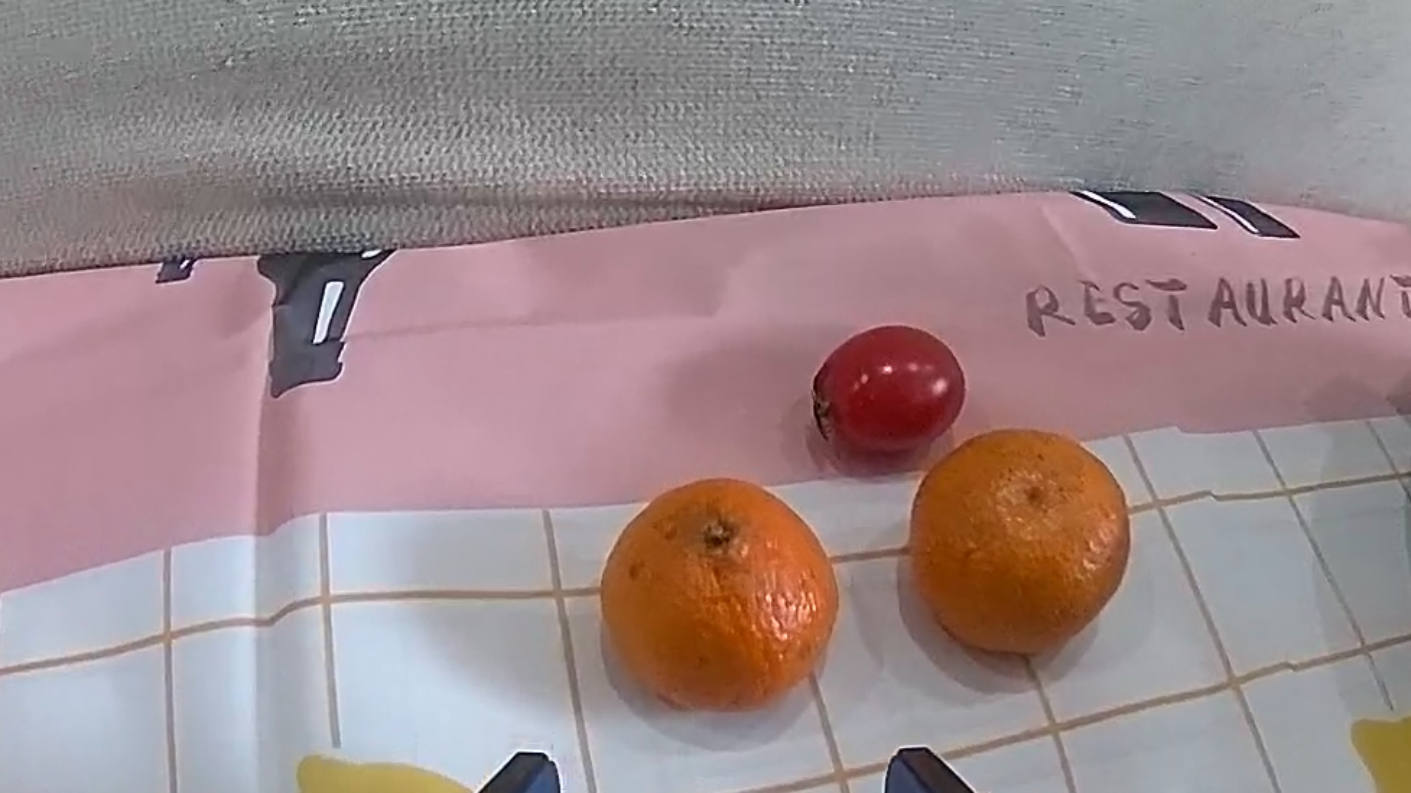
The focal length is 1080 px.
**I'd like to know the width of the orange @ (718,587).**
0.044 meters

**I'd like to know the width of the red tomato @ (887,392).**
0.036 meters

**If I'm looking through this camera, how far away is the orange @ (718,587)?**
0.194 meters

